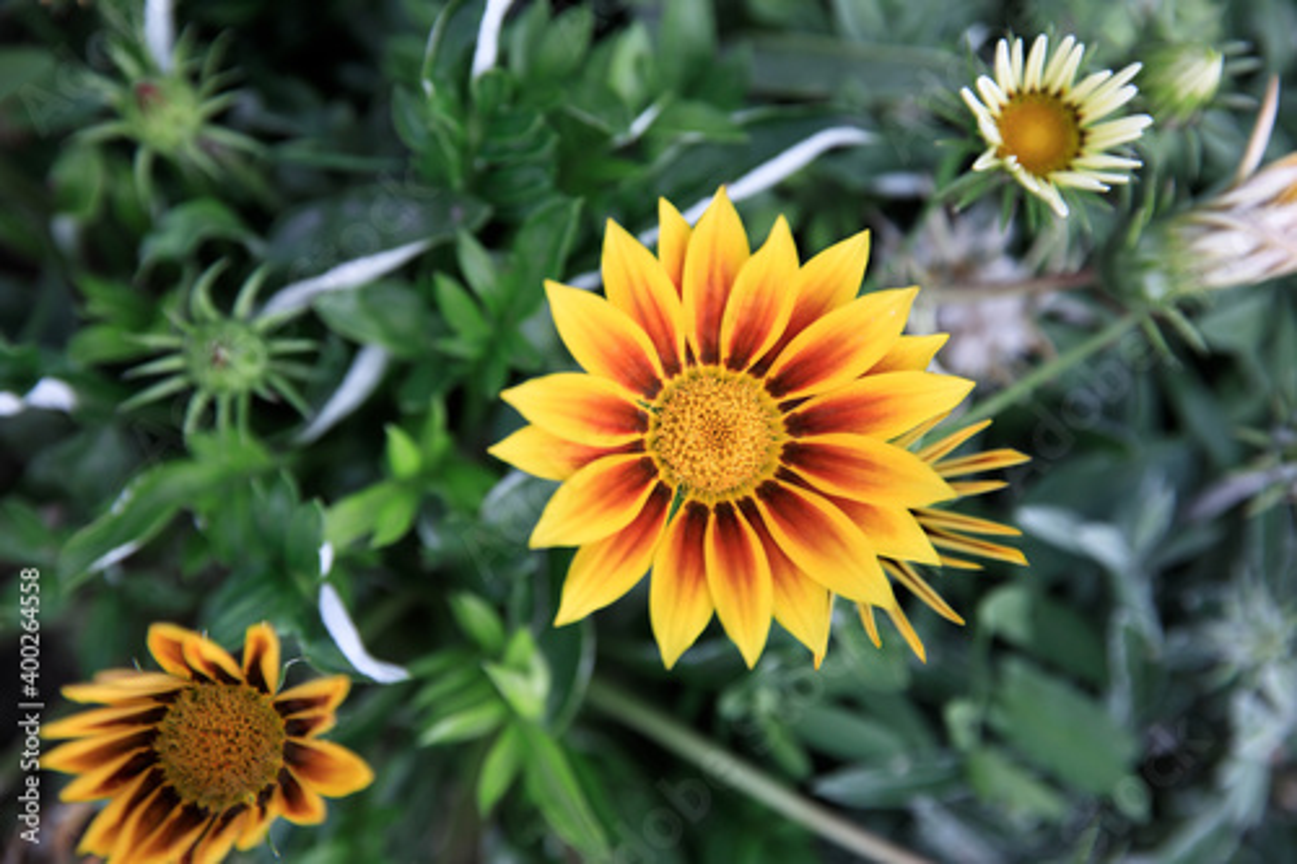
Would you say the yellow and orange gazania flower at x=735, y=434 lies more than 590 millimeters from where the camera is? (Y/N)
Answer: N
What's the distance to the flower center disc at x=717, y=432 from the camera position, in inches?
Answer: Approximately 9.4 inches.
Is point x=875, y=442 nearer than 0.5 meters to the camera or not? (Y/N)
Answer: Y
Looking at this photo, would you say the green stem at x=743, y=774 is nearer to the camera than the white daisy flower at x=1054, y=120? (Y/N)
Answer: N
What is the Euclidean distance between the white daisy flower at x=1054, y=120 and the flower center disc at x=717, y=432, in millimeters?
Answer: About 73 millimeters, straight-line.
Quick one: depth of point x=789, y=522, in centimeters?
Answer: It's roughly 23.5 centimeters from the lens.
